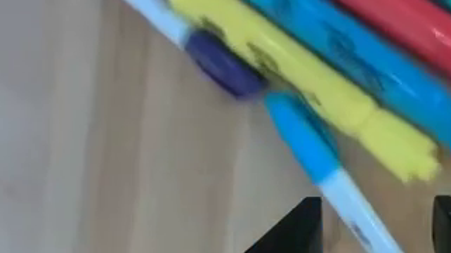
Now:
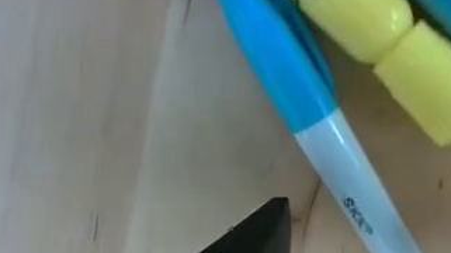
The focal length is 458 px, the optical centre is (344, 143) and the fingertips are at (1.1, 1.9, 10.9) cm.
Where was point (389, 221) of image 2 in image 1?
[382, 237]
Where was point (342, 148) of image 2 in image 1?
[347, 191]
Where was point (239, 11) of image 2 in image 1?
[280, 117]
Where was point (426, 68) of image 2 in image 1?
[386, 134]
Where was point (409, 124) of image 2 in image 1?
[385, 171]
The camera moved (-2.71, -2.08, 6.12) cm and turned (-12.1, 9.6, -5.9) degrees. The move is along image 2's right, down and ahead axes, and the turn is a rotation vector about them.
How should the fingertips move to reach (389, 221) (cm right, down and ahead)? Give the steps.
Match in image 1: (382, 237)
Lens distortion: small
Without the rotation = (382, 237) rotated by (12.1, -9.6, 5.9) degrees = (300, 138)
Shift in x = 300 - 389 = -89 px
Pixels from centre = 300 - 344 = -44 px
Depth = (focal length * move right - pixels from centre * move ahead) / shift = (458 * (-2.71) - (-44) * 6.12) / (-89) = (-1241.18 - (-269.28)) / (-89) = -971.9 / (-89) = 10.9 cm
Right of the camera = (x - centre x) * depth / focal length = (389 - 344) * 10.9 / 458 = 1.1 cm
Down from the camera = (y - centre y) * depth / focal length = (221 - 143) * 10.9 / 458 = 1.9 cm
Offset = (right, down, depth) - fingertips = (1.1, 1.9, 10.9) - (1.1, 1.9, 10.9) = (0.0, 0.0, 0.0) cm
Between the fingers? yes
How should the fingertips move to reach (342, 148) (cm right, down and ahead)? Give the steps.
Match in image 1: (347, 191)
Lens distortion: small
Without the rotation = (347, 191) rotated by (12.1, -9.6, 5.9) degrees = (269, 90)
Shift in x = 269 - 342 = -73 px
Pixels from centre = 269 - 344 = -75 px
Depth = (focal length * move right - pixels from centre * move ahead) / shift = (458 * (-2.71) - (-75) * 6.12) / (-73) = (-1241.18 - (-459)) / (-73) = -782.18 / (-73) = 10.7 cm
Right of the camera = (x - centre x) * depth / focal length = (342 - 344) * 10.7 / 458 = 0.0 cm
Down from the camera = (y - centre y) * depth / focal length = (148 - 143) * 10.7 / 458 = 0.1 cm
Offset = (right, down, depth) - fingertips = (0.0, 0.1, 10.7) - (1.1, 1.9, 10.9) = (-1.1, -1.8, -0.2) cm
Between the fingers? maybe
